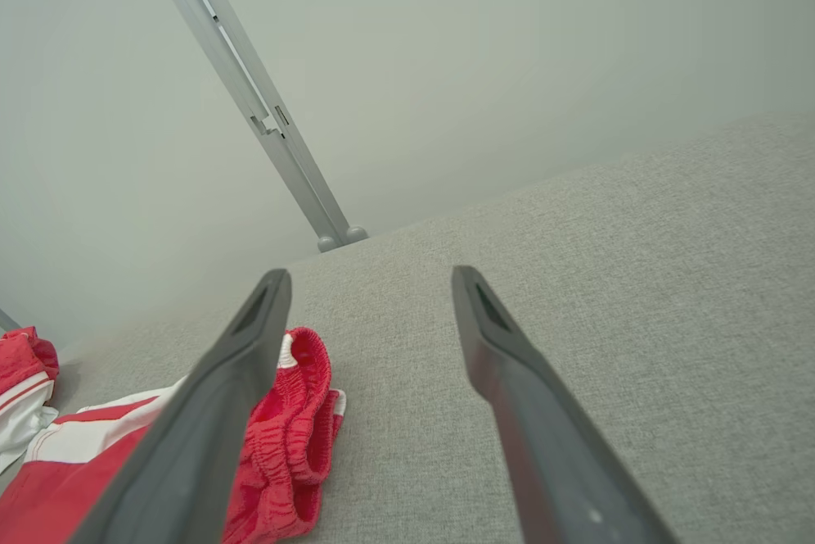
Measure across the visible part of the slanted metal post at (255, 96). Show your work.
Real size: about 7.5 cm
Opposite edges: (238, 107), (274, 85)
Size in the image = sqrt((274 - 238)^2 + (107 - 85)^2) = 42 px
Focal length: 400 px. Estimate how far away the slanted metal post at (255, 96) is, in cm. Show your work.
Depth = focal length * real size / size in the image = 400 * 7.5 / 42 = 71.4 cm
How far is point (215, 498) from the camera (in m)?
0.066
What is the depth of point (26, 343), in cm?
46.1
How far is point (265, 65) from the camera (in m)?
0.654
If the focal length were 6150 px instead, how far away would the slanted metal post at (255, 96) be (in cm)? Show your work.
Depth = focal length * real size / size in the image = 6150 * 7.5 / 42 = 1098.2 cm
